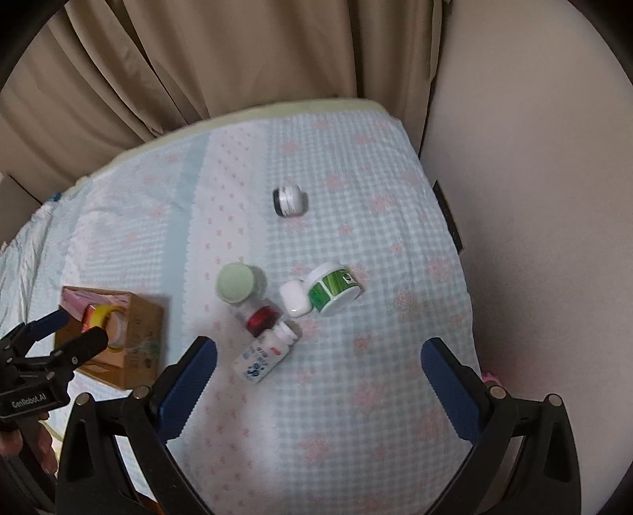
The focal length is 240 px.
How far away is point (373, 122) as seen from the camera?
530mm

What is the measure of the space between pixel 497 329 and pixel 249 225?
1.890 ft

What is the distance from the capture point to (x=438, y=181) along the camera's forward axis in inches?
25.67

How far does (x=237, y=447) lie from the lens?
28.9 centimetres

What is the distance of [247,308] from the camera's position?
374mm

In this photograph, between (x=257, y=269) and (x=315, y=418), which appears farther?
(x=257, y=269)

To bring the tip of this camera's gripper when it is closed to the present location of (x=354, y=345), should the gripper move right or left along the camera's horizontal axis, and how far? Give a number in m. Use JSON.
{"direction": "right", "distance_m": 0.052}

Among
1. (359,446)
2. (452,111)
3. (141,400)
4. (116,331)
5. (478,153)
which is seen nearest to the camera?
(141,400)

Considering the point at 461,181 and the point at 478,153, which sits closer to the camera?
the point at 478,153

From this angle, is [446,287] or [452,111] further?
[452,111]

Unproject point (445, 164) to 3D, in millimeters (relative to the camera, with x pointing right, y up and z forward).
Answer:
(366, 299, 585)

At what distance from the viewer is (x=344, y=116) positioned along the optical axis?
1.780 feet

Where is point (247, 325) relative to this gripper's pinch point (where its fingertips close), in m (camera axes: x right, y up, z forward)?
(-0.102, -0.044, 0.202)

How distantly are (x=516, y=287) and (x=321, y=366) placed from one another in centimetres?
40.4

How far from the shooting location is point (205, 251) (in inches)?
16.70

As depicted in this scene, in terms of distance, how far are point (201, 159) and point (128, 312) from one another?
1.360 ft

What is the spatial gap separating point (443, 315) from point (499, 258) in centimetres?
22.4

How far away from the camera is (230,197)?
1.532ft

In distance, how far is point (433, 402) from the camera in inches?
11.53

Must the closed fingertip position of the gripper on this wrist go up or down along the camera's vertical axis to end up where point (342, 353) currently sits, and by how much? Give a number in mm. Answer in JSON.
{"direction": "down", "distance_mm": 87}

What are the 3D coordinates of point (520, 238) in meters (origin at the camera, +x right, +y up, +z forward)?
(0.383, 0.058, 0.339)

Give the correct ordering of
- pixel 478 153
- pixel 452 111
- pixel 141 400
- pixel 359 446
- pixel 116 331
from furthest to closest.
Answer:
pixel 452 111, pixel 478 153, pixel 116 331, pixel 359 446, pixel 141 400

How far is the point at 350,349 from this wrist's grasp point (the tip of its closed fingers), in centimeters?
23.0

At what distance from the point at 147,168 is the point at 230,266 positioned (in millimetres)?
499

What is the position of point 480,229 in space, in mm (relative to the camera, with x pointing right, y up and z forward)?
(384, 92, 478)

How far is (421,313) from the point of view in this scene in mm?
349

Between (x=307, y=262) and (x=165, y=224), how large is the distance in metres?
0.338
